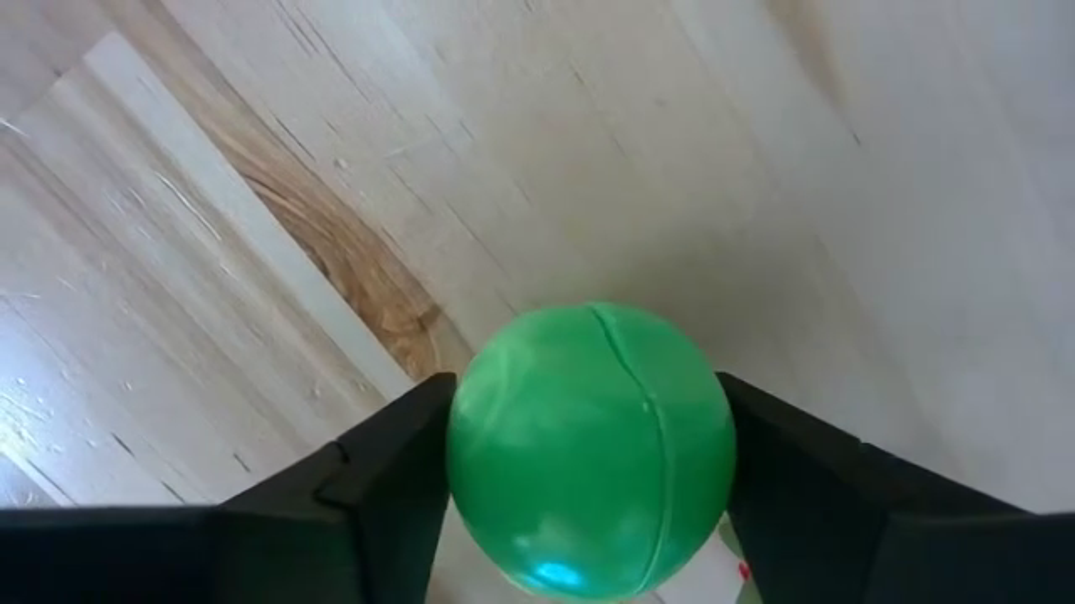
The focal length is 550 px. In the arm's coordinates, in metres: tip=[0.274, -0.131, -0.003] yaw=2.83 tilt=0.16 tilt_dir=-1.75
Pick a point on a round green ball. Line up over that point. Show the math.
Round green ball: pixel (592, 430)
Going straight down, the gripper lands at: (591, 401)
Error right in the picture ≈ -0.002 m
Error up in the picture ≈ 0.009 m (as if seen from straight overhead; perspective puts the point's pixel below the landing spot)
Picture right, in the arm's axes = (cos(yaw), sin(yaw)) = (cos(2.83), sin(2.83)) = (-0.952, 0.307)
Picture up, in the arm's axes = (-sin(yaw), cos(yaw)) = (-0.307, -0.952)
Move = error right * picture right + error up * picture up = -0.002 * (-0.952, 0.307) + 0.009 * (-0.307, -0.952) = (-0.001, -0.009) m
New position = tip + move = (0.274, -0.131) + (-0.001, -0.009) = (0.273, -0.140) m
Distance to move = sqrt((-0.001)^2 + (-0.009)^2) = 0.009 m
Already lined up (within 0.02 m)? 0.009 < 0.02, so yes
